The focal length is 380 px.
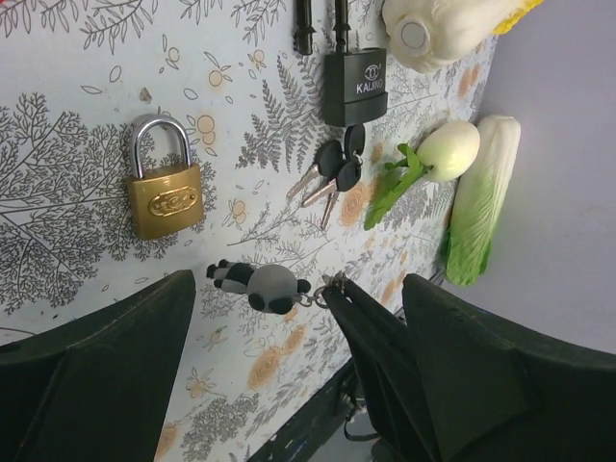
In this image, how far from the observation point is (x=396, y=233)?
0.487m

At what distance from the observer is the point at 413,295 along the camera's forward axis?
13.3cm

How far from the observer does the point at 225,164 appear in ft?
0.726

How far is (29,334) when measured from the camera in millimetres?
164

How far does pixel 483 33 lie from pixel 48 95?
29.0 centimetres

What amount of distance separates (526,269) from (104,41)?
72.4 cm

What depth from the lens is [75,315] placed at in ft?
0.583

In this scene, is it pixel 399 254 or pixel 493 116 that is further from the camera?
pixel 493 116

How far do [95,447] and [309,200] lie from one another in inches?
9.23

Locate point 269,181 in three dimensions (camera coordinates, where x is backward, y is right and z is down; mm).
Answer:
(-258, -21, -36)

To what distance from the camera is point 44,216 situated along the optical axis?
0.153 m

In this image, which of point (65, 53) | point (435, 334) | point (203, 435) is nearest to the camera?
point (435, 334)

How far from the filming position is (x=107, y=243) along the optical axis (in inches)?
7.04

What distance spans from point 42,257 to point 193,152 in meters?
0.086

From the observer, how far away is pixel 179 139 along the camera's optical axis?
188 millimetres

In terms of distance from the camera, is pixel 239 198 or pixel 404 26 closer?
pixel 239 198

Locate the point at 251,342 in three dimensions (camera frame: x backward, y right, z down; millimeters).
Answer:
(-305, -39, 87)
